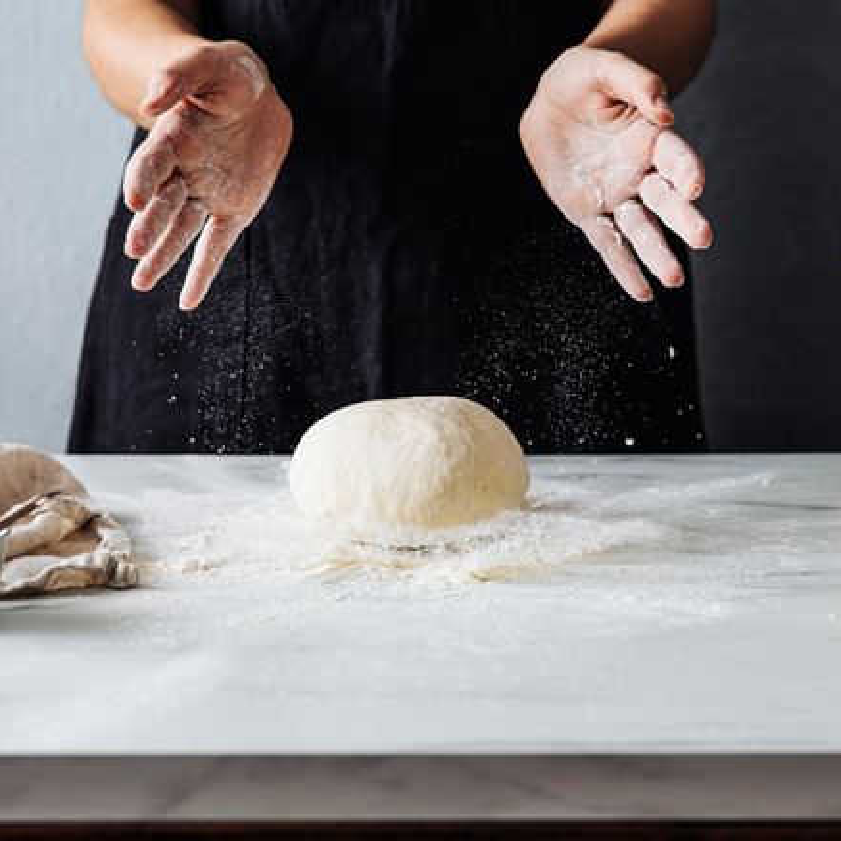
depth margin the spot at (267,129) over the spot at (348,527) = 178 mm
the ball of dough seen at (408,465) distance from viewpoint = 1017 mm
the spot at (235,160) camera range = 1169 mm
range the ball of dough seen at (408,465) to the spot at (461,525) = 45 mm
depth of the spot at (461,525) = 1026 mm
